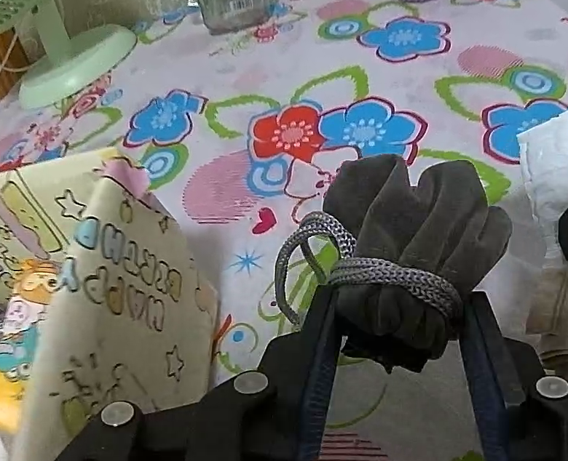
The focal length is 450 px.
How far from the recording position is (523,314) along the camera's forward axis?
0.171 m

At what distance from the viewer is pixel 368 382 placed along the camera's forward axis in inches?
6.85

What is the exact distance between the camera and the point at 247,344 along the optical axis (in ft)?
0.656

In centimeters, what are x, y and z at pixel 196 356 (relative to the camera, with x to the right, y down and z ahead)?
(-3.7, 5.1, 17.7)

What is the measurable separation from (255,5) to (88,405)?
42.8cm

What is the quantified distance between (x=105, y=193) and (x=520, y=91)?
27.5 centimetres

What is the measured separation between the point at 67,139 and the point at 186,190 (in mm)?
187

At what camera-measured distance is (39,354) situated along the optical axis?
0.326ft

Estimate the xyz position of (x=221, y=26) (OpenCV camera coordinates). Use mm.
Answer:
(-75, -212, 441)

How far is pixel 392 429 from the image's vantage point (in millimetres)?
158

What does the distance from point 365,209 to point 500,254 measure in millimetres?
41

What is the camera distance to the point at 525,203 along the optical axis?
20.9 cm

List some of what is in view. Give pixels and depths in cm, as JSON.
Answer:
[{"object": "flowered table", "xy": [393, 84], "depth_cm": 31.0}]

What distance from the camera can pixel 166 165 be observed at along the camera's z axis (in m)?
0.309

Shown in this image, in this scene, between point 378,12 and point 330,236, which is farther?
point 378,12

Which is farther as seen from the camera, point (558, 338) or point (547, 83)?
point (547, 83)

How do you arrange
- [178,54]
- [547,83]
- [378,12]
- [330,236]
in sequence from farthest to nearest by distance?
1. [178,54]
2. [378,12]
3. [547,83]
4. [330,236]

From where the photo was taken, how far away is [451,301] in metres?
0.104
